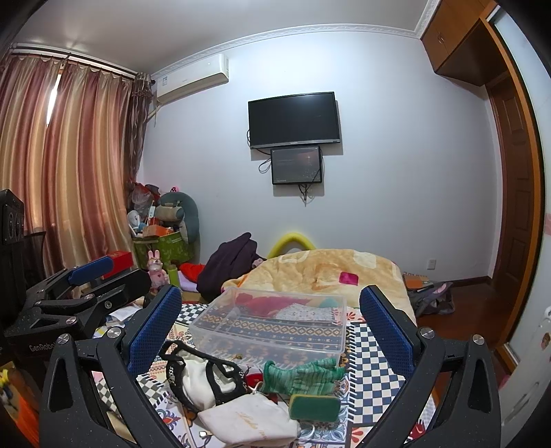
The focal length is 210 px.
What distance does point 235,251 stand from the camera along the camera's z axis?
1.148 metres

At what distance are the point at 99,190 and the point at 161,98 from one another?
3.897ft

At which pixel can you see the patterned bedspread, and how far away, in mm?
(368, 348), 318 mm

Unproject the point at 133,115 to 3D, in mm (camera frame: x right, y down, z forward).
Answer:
(-1463, -1215, 1706)

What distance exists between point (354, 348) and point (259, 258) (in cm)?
89.8

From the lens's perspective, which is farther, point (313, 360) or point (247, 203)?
point (247, 203)

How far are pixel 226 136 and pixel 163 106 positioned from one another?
0.969m

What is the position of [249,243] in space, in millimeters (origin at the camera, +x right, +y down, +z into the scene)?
(-114, 86, 1234)

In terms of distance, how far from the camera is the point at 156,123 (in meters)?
1.945

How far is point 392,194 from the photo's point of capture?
1.495 metres

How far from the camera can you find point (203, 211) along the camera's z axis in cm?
196.9

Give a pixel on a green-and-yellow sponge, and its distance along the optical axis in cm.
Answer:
[313,407], 18.8 cm

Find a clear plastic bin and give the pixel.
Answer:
[272, 324]

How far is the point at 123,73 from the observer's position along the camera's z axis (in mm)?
1449

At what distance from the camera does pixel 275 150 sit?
1.616 metres

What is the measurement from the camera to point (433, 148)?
1304 mm

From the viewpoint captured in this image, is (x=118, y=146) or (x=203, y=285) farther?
(x=118, y=146)

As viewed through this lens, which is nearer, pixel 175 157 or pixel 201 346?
pixel 201 346

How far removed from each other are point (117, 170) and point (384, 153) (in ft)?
7.867

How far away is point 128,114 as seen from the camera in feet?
5.583

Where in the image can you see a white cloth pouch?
(251, 422)
